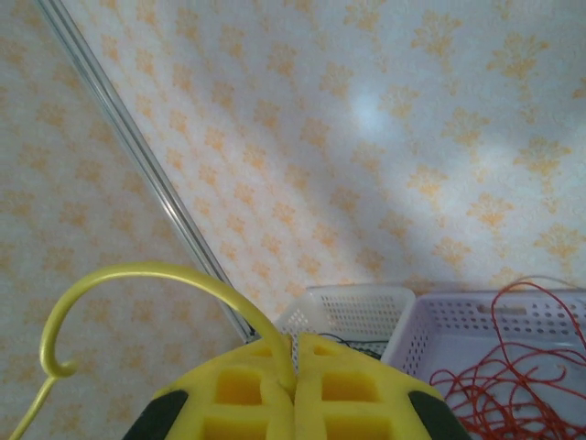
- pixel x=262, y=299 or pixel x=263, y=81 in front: pixel x=263, y=81
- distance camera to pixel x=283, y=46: 0.529 m
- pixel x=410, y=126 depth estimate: 0.495 m
